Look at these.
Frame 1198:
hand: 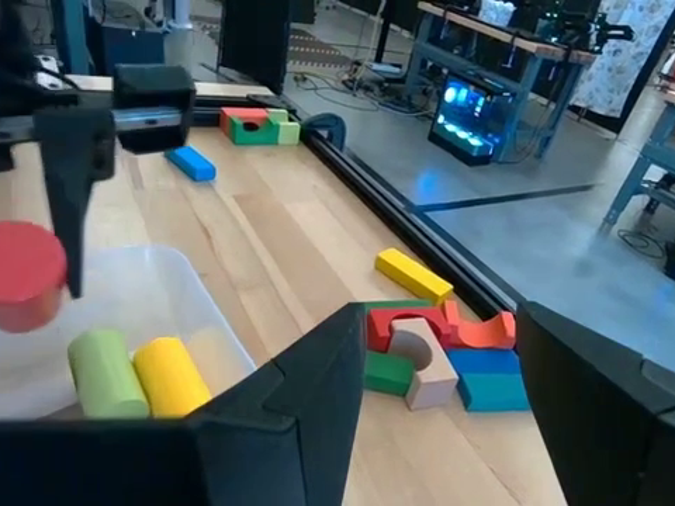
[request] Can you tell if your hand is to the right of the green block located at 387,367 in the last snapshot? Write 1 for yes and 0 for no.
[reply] 1
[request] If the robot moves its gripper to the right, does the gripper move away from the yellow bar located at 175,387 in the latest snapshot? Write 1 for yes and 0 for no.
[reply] 1
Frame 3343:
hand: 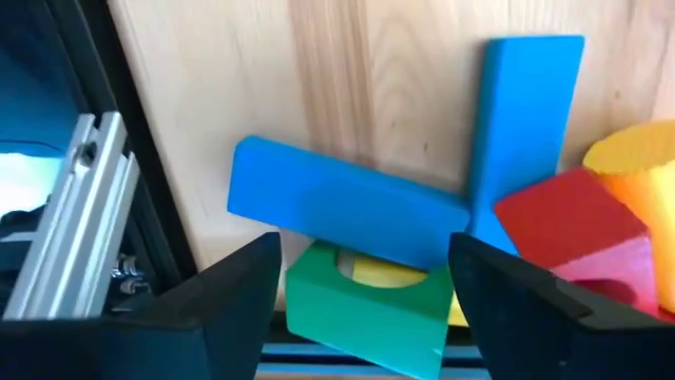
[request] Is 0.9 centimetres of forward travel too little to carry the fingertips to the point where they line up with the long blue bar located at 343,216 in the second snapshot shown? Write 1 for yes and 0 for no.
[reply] 1
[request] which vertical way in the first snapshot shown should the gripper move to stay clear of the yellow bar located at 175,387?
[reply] Up
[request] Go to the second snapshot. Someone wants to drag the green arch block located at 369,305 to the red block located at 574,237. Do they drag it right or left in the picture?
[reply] Right
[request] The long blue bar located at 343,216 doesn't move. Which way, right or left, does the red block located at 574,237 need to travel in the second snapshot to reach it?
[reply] Left
